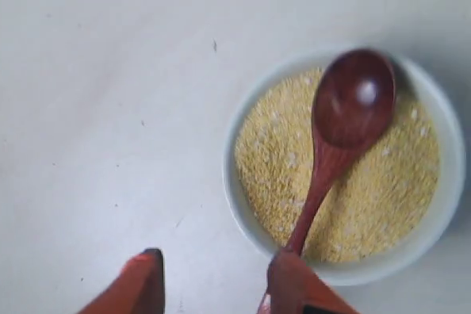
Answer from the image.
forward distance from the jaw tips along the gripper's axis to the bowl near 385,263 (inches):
3.0
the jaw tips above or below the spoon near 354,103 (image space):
below
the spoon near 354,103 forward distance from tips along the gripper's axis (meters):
0.101
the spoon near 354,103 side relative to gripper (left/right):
right
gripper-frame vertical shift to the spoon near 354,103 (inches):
up 1.3
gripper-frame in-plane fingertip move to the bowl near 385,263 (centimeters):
right 8.8, down 4.6
